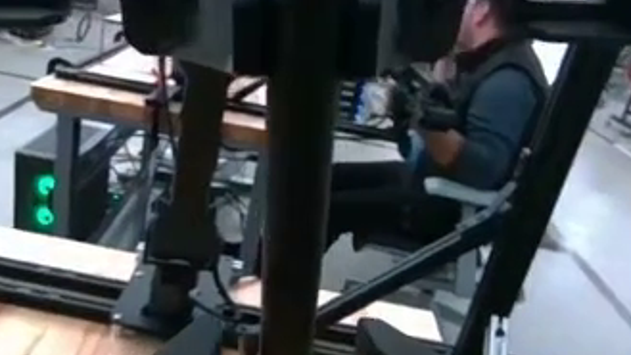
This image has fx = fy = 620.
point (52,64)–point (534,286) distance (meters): 2.5
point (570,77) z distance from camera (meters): 0.6
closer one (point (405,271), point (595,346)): point (405,271)
